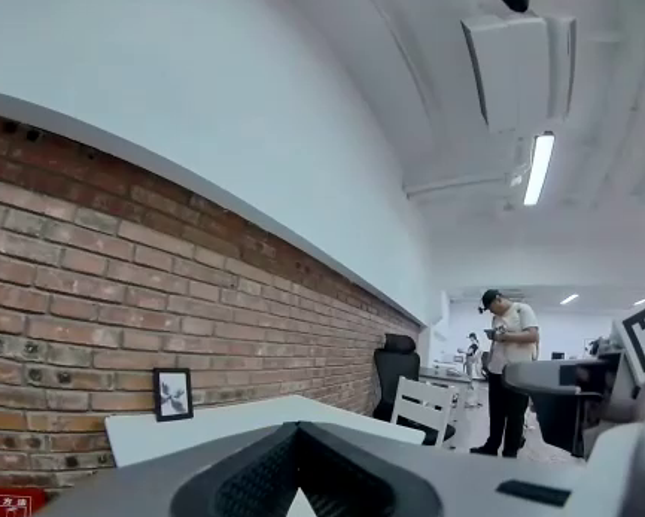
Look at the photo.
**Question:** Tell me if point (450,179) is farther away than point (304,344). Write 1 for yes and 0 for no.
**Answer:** 1

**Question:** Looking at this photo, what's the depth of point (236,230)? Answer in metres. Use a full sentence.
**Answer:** The camera sees point (236,230) at a depth of 0.81 m.

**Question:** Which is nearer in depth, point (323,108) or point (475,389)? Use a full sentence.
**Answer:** Out of point (323,108) and point (475,389), closest to the camera is point (323,108).

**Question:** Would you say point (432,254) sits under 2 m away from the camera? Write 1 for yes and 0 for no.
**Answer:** 0

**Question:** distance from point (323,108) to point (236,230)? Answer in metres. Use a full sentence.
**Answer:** Point (236,230) lies at a distance from point (323,108) of about 0.94 m.

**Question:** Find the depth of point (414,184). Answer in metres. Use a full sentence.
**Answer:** Point (414,184) appears at a camera distance of 2.75 m.

